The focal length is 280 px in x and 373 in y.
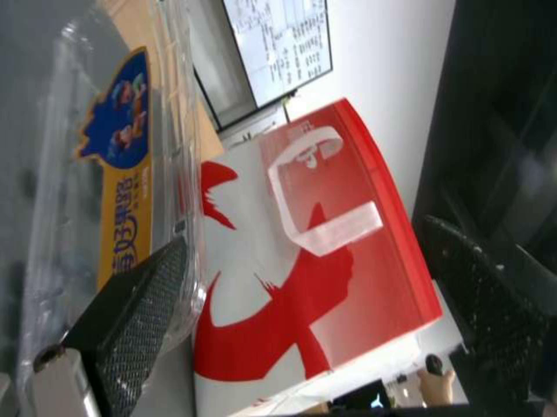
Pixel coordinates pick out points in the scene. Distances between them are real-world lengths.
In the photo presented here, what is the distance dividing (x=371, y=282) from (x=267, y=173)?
0.183m

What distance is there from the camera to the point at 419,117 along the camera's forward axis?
377.1 centimetres

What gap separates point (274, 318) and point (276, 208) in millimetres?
108

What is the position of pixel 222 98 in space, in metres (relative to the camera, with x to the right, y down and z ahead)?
(-0.658, -1.021, 3.351)

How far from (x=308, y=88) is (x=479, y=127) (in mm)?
2744

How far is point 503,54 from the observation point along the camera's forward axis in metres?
3.325

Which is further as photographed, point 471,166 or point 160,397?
point 471,166

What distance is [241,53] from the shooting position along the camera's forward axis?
107.46 inches

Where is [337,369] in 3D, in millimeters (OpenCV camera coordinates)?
(63, 123, 295)

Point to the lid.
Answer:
[116,191]

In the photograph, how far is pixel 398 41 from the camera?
303.6cm

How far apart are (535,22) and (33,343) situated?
177.67 inches

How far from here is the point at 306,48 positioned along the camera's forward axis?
2.849 m

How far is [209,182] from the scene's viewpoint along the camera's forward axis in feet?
1.436

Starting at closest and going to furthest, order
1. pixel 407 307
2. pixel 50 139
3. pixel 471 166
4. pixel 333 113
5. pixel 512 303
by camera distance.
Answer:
pixel 512 303 < pixel 50 139 < pixel 407 307 < pixel 333 113 < pixel 471 166

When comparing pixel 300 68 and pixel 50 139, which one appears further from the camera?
pixel 300 68

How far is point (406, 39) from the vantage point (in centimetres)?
303.4

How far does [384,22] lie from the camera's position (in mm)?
2871
